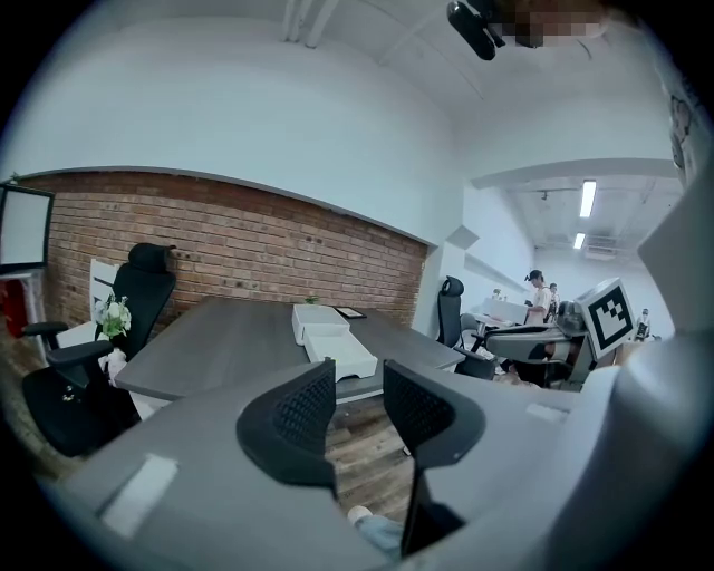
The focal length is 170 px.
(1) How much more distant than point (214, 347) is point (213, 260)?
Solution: 39.3 centimetres
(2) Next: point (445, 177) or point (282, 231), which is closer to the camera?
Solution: point (282, 231)
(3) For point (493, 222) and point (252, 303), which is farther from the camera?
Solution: point (493, 222)
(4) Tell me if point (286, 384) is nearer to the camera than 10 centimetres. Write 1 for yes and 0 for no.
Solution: 1
